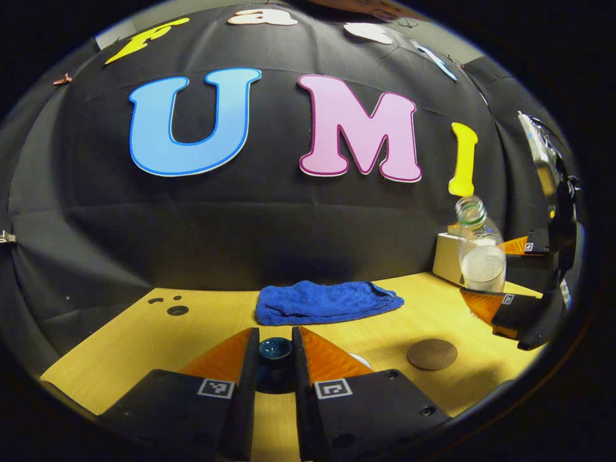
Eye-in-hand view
Prompt: How much farther than the teacup lid at 275,350 is the blue towel at 326,301 from the camera? I need it in cm. Roughly is fine. Don't use digits.
Response: thirty-five centimetres

Prompt: What's the camera's distance to the surface at 300,339? I need it in cm. Roughly is fine. Don't use digits.
Response: twelve centimetres

Prompt: How far away from the viewer does the surface at 219,85 sit? I need it in cm. Roughly is fine. Don't use digits.
Response: thirty-one centimetres

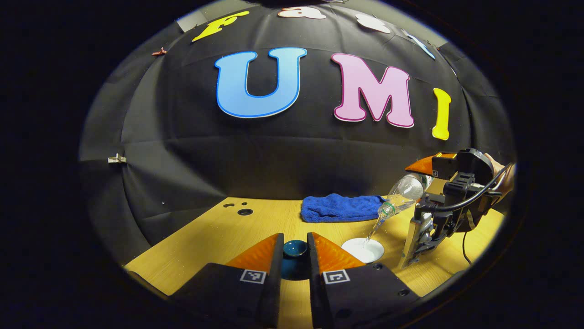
Prompt: How much farther than the dark teal teacup lid at 294,249 is the folded blue towel at 340,208 from the camera? I need it in cm. Roughly is fine. Don't use digits.
Response: thirty-four centimetres

Prompt: What's the camera's distance to the wooden table at 219,233? I need it in cm. Roughly is fine. Don't use digits.
Response: thirty-two centimetres

Prompt: How far away from the viewer does the surface at 365,127 sit? I need it in cm. Roughly is fine. Don't use digits.
Response: forty-three centimetres

